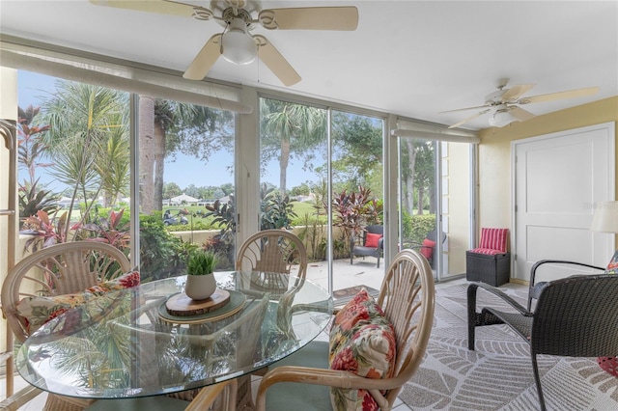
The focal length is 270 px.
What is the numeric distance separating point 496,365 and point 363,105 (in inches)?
115

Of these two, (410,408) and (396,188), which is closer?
(410,408)

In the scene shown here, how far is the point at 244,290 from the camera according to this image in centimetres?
163

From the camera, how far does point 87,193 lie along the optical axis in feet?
7.65

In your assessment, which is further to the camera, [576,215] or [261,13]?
[576,215]

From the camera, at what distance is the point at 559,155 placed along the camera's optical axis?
3738 mm

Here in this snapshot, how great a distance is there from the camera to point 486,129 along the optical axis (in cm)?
457

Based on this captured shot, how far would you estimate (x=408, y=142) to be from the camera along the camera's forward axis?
3.97 meters

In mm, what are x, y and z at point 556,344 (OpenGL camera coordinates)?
(1499, -845, -1650)

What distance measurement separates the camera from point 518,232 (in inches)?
165

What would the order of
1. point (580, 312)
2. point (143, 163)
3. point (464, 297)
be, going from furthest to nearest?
point (464, 297) → point (143, 163) → point (580, 312)

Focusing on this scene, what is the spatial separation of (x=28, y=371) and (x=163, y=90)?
2048 millimetres

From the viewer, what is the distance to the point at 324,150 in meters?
3.27

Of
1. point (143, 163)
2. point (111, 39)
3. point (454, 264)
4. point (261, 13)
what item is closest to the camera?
point (261, 13)

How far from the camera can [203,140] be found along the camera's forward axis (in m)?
2.66

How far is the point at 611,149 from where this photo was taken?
3268mm

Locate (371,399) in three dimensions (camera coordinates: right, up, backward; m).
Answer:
(0.21, -0.66, -0.93)

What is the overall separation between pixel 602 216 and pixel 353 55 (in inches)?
111

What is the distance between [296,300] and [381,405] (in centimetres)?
71

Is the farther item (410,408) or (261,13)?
(410,408)

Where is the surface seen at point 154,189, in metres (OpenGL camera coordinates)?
(-1.40, 0.14, -2.47)

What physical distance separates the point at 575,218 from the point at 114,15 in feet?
17.3

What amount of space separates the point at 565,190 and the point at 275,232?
4.04 metres
